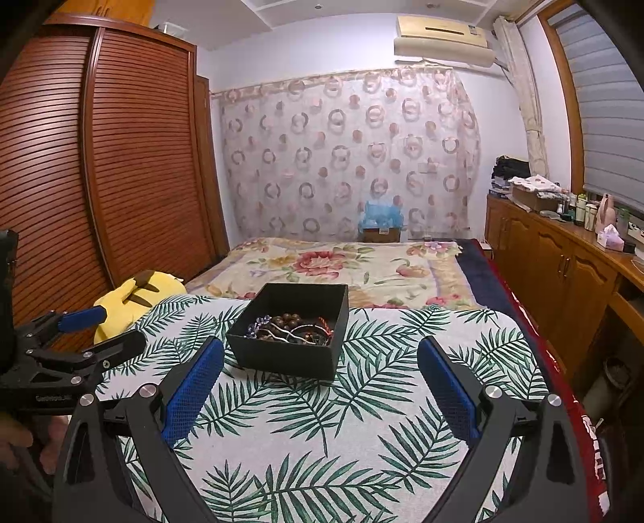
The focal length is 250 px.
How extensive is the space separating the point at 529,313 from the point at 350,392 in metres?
1.615

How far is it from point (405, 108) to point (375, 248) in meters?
1.305

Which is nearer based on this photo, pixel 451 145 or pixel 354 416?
pixel 354 416

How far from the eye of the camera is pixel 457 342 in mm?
287

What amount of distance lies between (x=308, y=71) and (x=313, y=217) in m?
1.388

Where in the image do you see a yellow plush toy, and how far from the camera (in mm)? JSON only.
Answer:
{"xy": [137, 298], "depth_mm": 631}

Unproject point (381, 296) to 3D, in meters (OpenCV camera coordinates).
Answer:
(0.235, 0.096, 0.940)

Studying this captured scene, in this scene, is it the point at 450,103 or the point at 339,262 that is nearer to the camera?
the point at 339,262

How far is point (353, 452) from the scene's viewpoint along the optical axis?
18.2cm

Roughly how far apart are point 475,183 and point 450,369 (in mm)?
2266

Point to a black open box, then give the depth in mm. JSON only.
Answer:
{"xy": [282, 354], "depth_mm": 262}

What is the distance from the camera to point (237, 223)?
2387 millimetres

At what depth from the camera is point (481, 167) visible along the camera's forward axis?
1686 mm

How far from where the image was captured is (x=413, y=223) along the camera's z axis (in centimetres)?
203.8

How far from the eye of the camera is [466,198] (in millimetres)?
1813

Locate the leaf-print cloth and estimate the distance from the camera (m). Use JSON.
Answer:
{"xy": [322, 423], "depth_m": 0.216}

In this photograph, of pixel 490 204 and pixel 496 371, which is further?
pixel 490 204

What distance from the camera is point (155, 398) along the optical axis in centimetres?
6.1

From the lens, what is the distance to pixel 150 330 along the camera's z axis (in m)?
0.378

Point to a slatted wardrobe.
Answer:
[101, 169]

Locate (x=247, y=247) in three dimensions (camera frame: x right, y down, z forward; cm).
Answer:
(-45.1, -15.0, 147.8)
